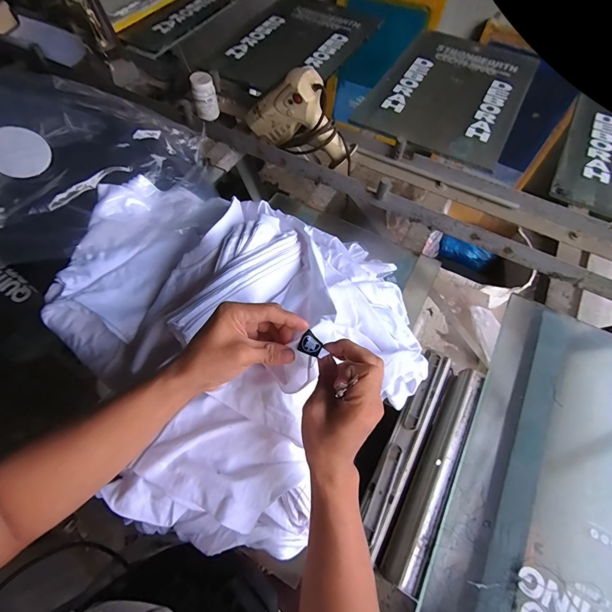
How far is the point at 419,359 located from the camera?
0.516m

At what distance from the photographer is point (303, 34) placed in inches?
46.88

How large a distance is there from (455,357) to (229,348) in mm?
1061

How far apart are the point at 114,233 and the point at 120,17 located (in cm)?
112.2

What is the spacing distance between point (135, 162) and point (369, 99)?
0.695m

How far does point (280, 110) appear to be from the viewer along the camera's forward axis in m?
0.758

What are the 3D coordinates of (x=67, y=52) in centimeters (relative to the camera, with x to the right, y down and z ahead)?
(-74.8, -79.5, 102.8)

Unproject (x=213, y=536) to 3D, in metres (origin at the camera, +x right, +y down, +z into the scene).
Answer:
(-0.110, 0.274, 0.388)

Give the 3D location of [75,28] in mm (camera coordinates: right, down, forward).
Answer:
(-738, -885, 1046)

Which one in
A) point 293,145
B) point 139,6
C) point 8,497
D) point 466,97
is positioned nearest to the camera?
point 8,497

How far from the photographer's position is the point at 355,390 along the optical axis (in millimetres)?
290

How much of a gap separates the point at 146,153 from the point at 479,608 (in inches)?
34.63

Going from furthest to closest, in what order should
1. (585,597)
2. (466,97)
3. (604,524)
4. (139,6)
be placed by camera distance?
1. (139,6)
2. (466,97)
3. (604,524)
4. (585,597)

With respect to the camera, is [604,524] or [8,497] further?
[604,524]

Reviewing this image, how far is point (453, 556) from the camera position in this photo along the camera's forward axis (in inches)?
17.42

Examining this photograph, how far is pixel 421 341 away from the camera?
120.8cm

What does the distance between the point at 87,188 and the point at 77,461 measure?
0.453 metres

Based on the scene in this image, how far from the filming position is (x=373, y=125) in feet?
3.032

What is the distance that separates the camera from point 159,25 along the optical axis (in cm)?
119.0

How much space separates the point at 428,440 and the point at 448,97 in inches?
40.50

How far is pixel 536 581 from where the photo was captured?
43.2 centimetres

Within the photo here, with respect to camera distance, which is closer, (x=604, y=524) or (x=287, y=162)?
(x=604, y=524)

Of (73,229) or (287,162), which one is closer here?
(73,229)
